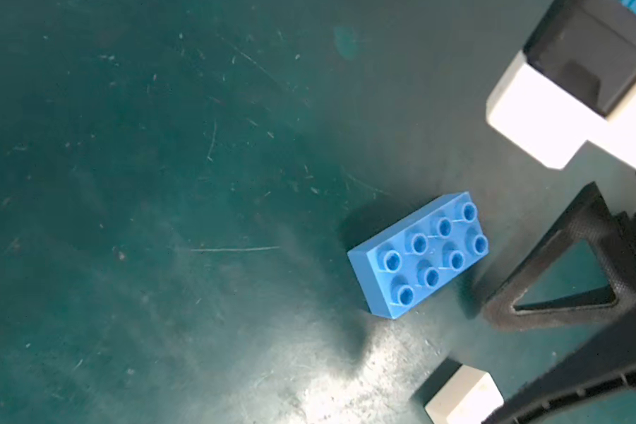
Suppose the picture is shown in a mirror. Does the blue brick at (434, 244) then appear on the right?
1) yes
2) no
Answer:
2
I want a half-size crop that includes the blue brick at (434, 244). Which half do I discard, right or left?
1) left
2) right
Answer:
1
